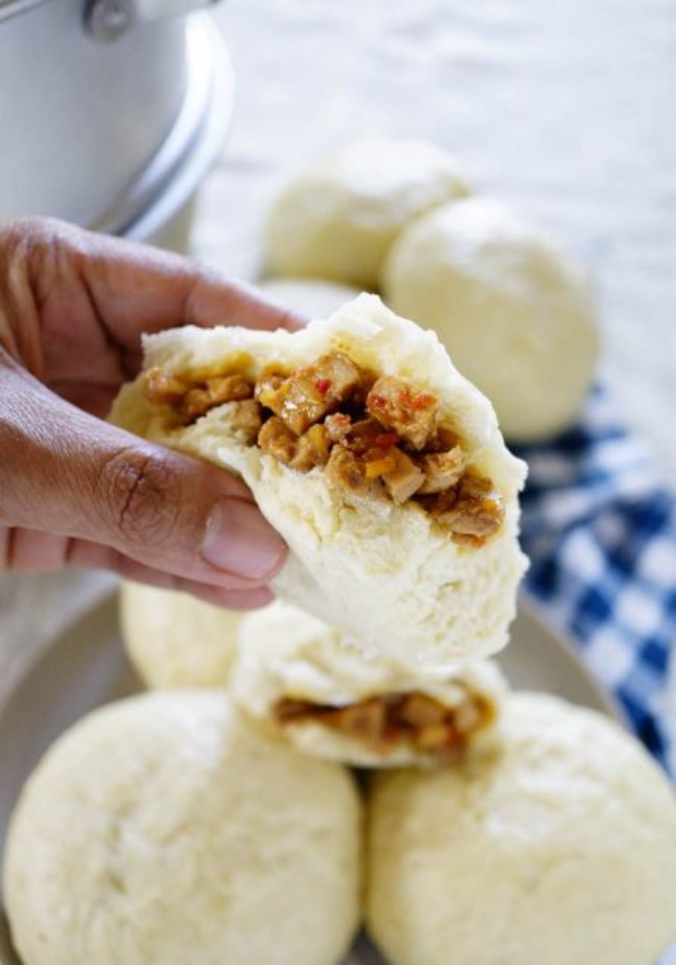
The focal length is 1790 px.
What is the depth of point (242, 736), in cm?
39.1
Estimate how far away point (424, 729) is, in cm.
38.9
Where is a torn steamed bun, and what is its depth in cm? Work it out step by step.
Pixel: (353, 471)
Endpoints: (175, 329), (513, 615)
Size in pixels = √((513 - 175)² + (615 - 329)²) = 443 px
Real size ≈ 7.6 cm
Depth = focal length · real size / size in pixels = 1790 · 7.6 / 443 = 30.7 cm
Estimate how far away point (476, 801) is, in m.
0.386
